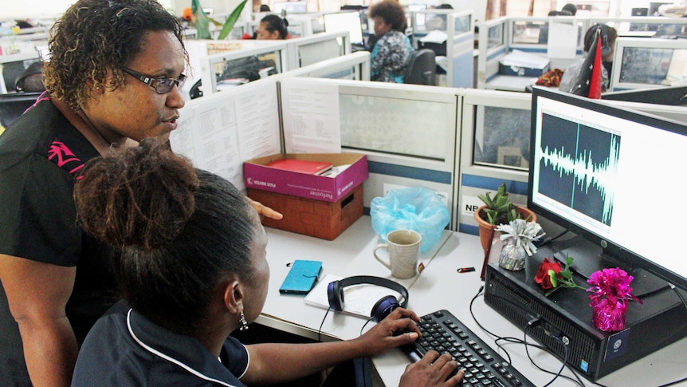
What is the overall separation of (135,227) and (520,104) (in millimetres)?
1032

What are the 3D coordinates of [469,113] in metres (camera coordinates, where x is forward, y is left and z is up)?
(1.45, -0.34, 0.22)

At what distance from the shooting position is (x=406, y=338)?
107 cm

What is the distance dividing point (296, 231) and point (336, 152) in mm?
283

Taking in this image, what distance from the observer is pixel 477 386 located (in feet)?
3.12

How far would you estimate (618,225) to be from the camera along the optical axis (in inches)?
43.9

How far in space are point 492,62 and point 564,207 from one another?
9.60ft

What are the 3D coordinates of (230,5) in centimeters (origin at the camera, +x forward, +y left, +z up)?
(837, 178, 297)

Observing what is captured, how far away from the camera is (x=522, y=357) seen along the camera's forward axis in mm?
1050

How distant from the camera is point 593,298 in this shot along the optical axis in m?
0.98

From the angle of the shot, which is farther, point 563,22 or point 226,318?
point 563,22

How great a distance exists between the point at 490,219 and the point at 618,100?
0.46m

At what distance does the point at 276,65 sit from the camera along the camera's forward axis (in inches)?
97.0

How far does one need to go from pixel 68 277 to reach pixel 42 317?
74 millimetres

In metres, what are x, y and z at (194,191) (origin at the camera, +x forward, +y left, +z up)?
(0.72, 0.20, 0.00)

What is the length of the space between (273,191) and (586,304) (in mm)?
912

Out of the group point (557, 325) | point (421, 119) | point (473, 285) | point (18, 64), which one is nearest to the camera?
point (557, 325)

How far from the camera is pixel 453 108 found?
57.6 inches

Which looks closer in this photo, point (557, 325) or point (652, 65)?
point (557, 325)

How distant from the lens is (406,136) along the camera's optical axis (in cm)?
160

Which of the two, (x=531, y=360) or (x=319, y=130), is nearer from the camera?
(x=531, y=360)

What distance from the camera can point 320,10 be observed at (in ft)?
25.4

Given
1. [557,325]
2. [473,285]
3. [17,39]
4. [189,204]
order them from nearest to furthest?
[189,204], [557,325], [473,285], [17,39]
